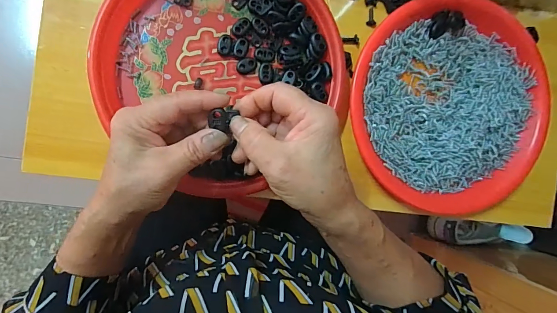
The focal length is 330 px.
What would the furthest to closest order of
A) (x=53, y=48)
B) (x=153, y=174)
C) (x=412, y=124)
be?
(x=412, y=124), (x=53, y=48), (x=153, y=174)

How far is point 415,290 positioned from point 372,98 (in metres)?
0.187

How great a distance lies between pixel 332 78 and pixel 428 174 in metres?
0.148

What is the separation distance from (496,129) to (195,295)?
13.67 inches

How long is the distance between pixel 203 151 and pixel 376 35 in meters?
0.226

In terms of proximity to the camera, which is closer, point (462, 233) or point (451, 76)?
point (451, 76)

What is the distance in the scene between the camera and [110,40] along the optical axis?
298 mm

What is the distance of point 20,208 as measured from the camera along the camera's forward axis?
0.759 metres

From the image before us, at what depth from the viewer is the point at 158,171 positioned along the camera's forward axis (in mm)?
226

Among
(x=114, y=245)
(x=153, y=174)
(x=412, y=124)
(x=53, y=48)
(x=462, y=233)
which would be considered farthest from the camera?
(x=462, y=233)

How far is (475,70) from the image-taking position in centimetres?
38.7

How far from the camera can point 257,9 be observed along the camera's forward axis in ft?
1.093

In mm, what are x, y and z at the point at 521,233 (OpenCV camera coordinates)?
(602, 190, 903)

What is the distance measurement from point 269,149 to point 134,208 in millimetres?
108

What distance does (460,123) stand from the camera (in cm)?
37.7

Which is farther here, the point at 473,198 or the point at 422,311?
the point at 473,198

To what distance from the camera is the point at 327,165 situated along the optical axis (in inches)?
9.10

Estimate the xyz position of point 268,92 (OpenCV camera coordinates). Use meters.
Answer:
(-0.008, -0.046, 0.241)

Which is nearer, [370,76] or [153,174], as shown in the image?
[153,174]

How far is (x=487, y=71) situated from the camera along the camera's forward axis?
0.387 m

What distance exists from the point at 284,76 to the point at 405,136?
149 mm

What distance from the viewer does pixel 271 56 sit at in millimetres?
341

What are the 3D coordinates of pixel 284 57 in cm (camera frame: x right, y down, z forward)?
(0.5, -10.1, 34.2)
